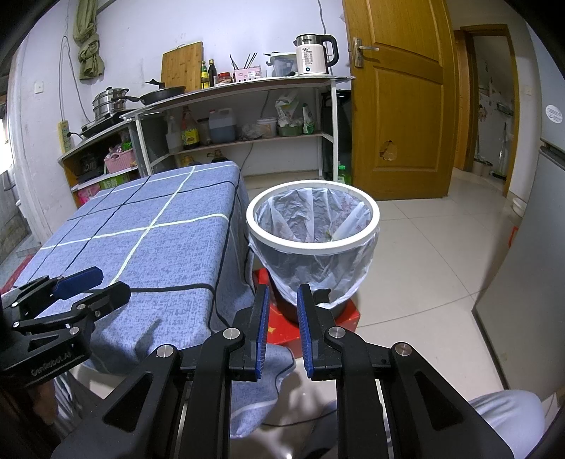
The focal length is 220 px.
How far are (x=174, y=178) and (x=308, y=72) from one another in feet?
2.42

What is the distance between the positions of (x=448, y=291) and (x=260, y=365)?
0.87 metres

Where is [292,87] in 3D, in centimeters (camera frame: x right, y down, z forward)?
(6.3, -82.7, 99.0)

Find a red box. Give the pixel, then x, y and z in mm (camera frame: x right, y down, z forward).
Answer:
(278, 332), at (-6, 220, 471)

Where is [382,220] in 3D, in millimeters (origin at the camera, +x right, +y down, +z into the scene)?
(533, -89, 1066)

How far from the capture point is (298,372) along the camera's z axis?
0.50m

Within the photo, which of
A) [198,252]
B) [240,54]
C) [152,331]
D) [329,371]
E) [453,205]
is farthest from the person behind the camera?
[453,205]

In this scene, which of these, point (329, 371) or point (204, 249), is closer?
point (329, 371)

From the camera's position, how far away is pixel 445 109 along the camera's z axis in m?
0.90

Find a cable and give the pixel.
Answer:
[301,422]

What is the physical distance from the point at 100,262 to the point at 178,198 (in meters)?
0.22

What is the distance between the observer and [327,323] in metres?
0.09

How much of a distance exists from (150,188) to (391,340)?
82.6 cm

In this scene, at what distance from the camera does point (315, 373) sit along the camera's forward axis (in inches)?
2.49

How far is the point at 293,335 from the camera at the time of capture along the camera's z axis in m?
0.46

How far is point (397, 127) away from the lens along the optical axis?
99.0 cm

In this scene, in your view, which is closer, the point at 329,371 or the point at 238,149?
the point at 329,371

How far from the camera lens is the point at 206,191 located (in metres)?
0.44

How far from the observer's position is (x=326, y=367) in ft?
0.21
